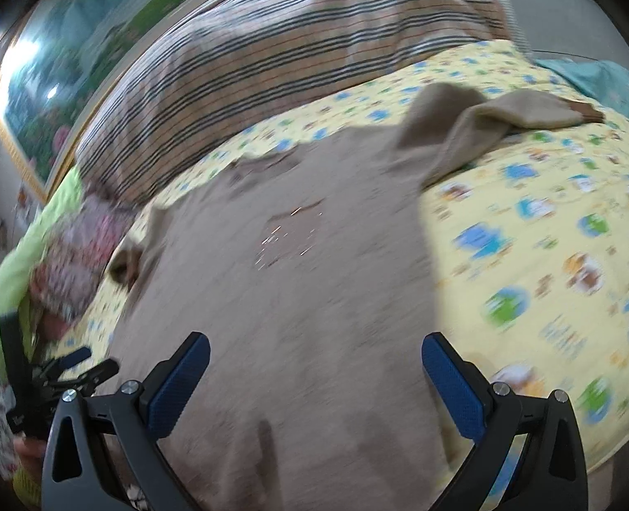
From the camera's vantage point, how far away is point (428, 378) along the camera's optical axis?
118mm

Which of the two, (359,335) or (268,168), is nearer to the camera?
(359,335)

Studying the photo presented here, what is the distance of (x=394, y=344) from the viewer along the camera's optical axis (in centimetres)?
14.3

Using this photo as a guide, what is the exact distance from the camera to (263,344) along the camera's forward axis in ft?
0.649

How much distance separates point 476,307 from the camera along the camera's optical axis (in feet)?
0.427

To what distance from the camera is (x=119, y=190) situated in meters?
0.650

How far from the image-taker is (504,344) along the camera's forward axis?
0.351ft

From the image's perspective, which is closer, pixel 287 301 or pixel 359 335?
pixel 359 335

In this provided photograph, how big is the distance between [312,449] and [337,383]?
0.154 feet

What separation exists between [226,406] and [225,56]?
65.7cm

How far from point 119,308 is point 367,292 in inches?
19.20

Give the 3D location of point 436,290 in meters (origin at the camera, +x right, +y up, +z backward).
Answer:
(0.079, -0.022, -0.150)

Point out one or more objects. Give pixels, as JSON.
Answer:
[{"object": "framed painting", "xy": [38, 84]}, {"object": "green blanket", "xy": [13, 257]}]

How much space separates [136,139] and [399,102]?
2.244 feet

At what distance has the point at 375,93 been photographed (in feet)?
1.398

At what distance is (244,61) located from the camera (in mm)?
449

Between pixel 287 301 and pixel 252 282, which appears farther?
pixel 252 282

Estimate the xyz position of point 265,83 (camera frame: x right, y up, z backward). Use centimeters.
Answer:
(-11.9, 41.6, -50.2)
